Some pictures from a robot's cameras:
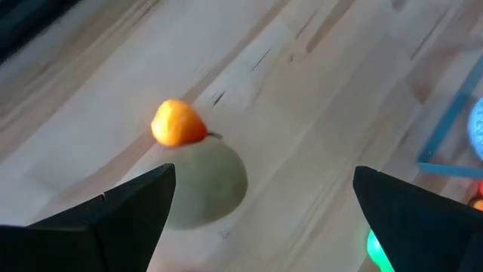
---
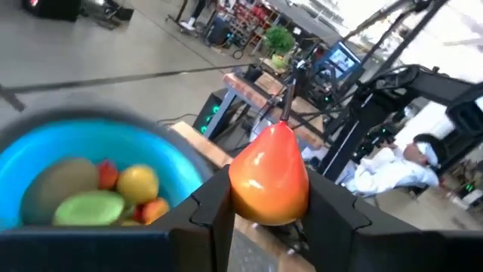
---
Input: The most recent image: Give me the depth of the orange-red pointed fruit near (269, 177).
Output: 3.1 in from the camera.
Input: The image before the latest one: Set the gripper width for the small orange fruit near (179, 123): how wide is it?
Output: I'd estimate 1.3 in.
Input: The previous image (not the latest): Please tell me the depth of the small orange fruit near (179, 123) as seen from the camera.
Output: The small orange fruit near (179, 123) sits about 6.0 in away.
